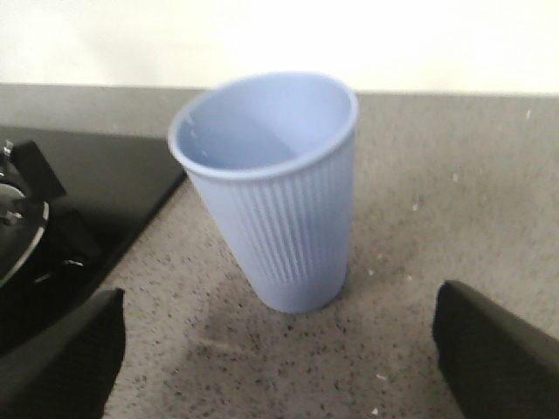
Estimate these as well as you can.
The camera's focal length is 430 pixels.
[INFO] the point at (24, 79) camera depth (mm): 574
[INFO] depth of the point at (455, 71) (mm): 368
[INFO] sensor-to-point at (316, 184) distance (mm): 167
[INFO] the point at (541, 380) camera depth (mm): 69
